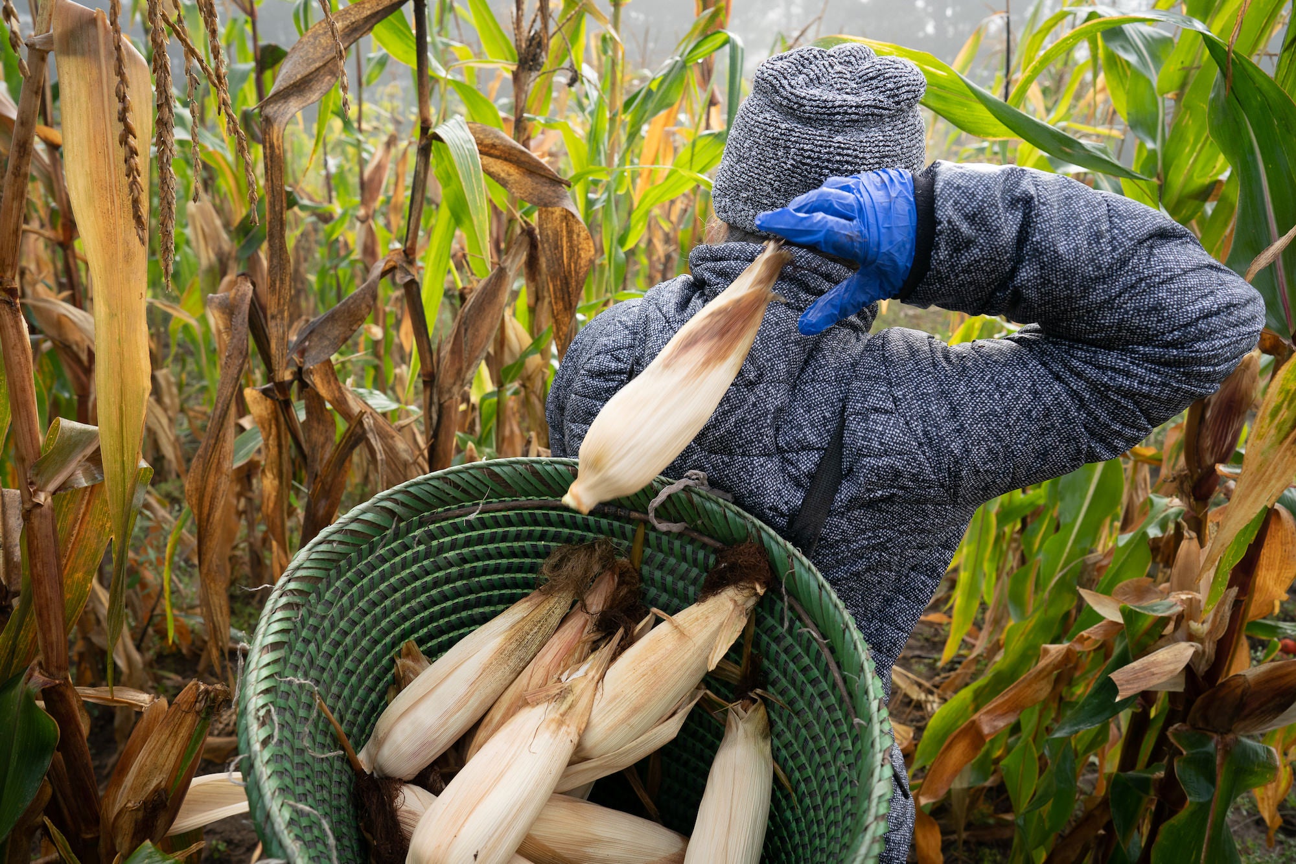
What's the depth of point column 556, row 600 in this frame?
1175 millimeters.

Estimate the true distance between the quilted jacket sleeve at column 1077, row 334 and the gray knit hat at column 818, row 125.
Around 301 millimeters, point to point.

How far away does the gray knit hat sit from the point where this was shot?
That's 1006 millimeters.

